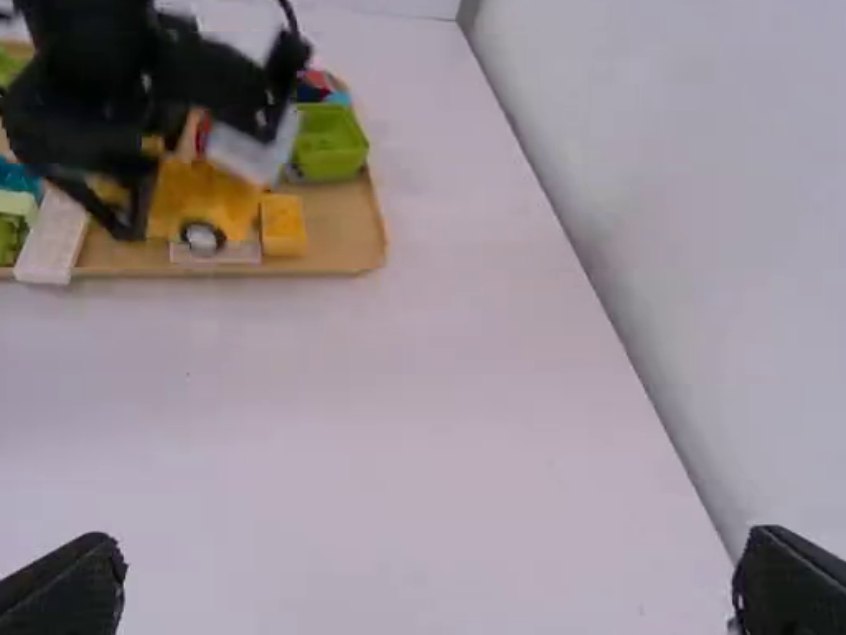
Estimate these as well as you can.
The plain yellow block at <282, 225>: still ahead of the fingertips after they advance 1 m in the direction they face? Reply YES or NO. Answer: NO
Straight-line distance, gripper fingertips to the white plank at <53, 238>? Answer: 0.446 m
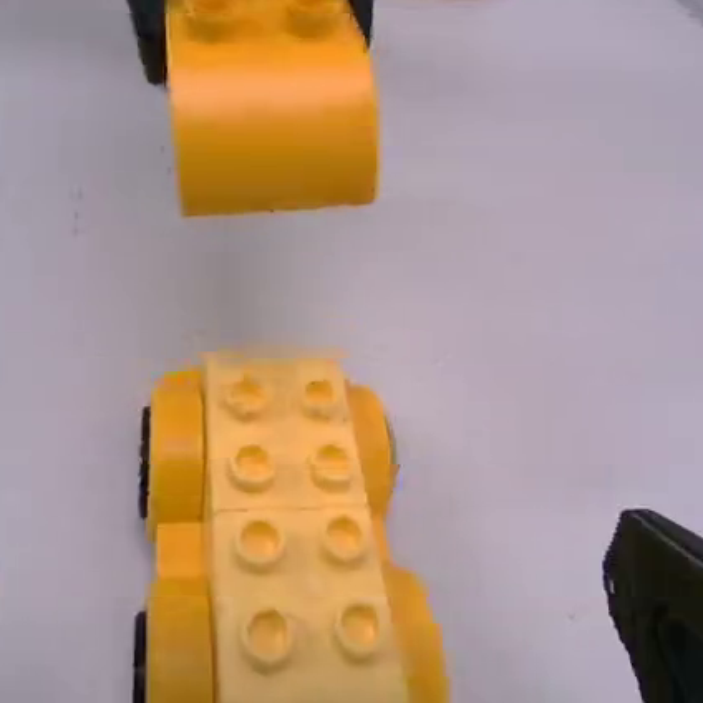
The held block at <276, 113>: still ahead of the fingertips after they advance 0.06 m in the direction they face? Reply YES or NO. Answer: NO
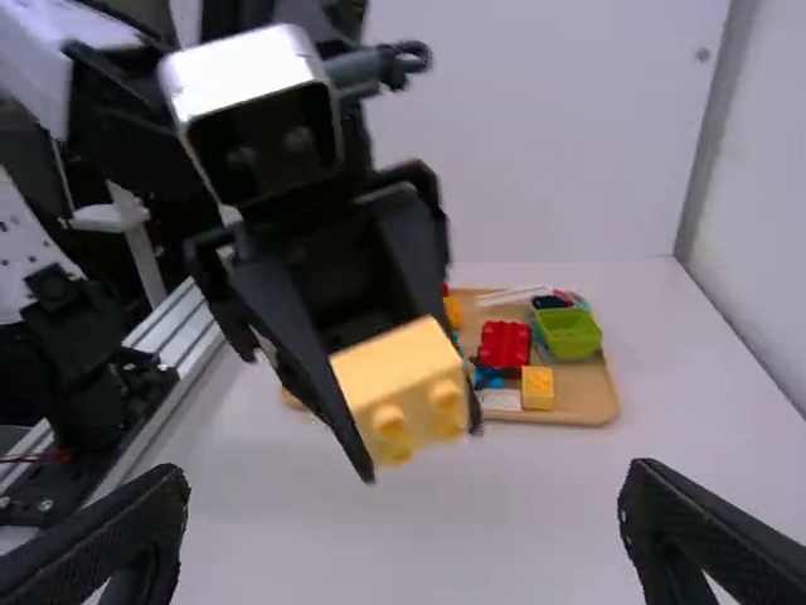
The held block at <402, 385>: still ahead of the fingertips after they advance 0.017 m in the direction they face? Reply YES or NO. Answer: YES
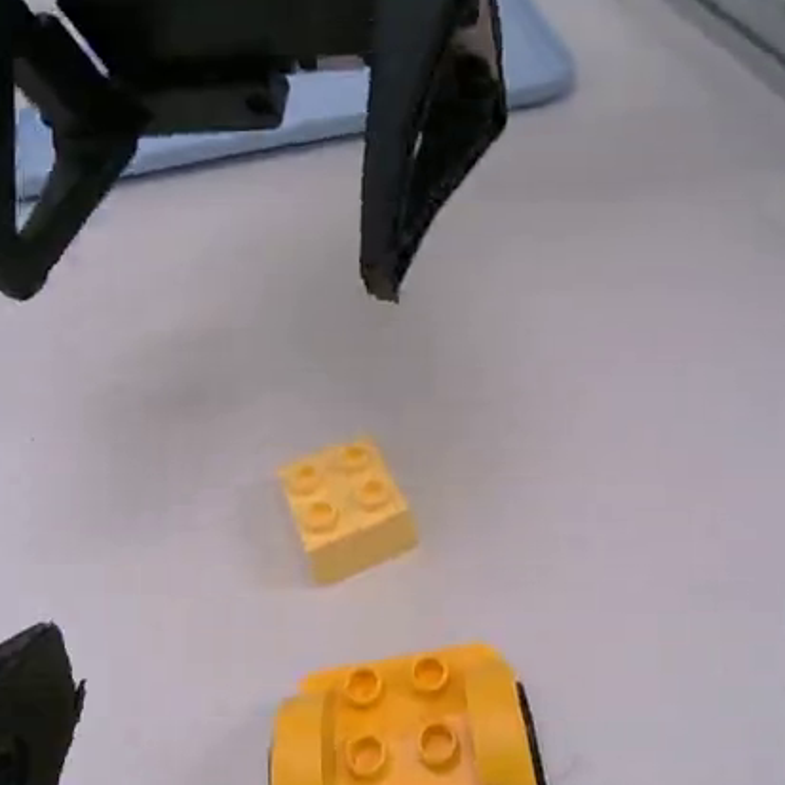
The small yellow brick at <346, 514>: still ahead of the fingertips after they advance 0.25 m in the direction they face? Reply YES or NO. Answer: NO
